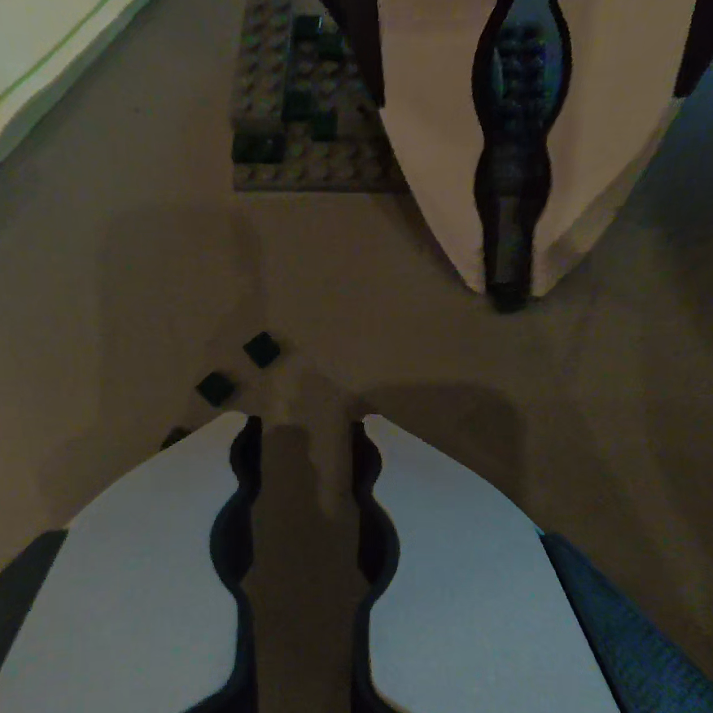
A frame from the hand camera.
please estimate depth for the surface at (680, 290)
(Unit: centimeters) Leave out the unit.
19.9

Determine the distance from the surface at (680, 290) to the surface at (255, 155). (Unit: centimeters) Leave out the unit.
13.3

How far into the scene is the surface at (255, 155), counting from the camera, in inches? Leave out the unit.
8.6

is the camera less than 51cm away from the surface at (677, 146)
Yep

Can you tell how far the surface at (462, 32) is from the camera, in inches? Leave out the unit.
6.2

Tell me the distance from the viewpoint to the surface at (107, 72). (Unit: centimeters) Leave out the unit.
24.3

